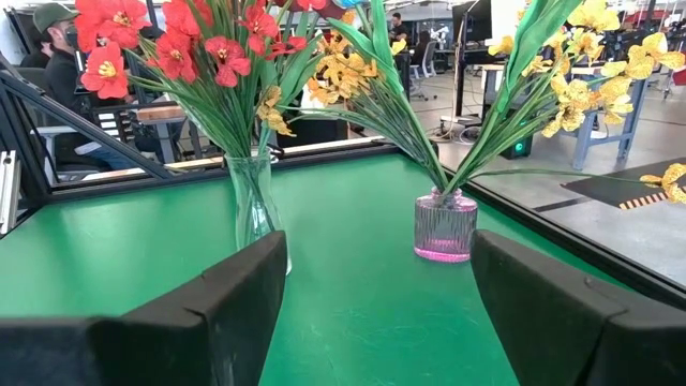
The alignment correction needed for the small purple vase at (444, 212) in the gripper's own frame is 10 centimeters to the right and 10 centimeters down.
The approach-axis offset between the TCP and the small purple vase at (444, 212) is 25 centimeters.
